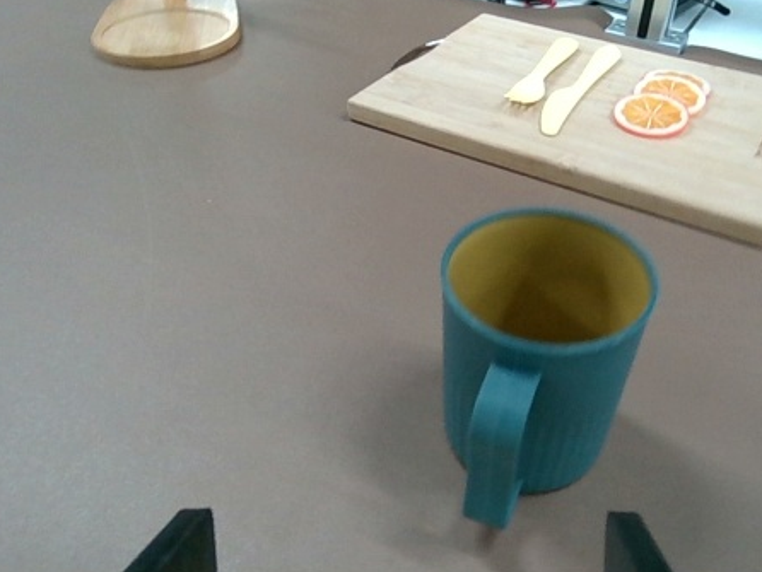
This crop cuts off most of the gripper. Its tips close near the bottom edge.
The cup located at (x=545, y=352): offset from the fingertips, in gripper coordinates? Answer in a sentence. Using the gripper's own axes, the move from the fingertips to the cup located at (x=545, y=352) is 1.7 inches right, 1.5 inches up and 2.6 inches forward.
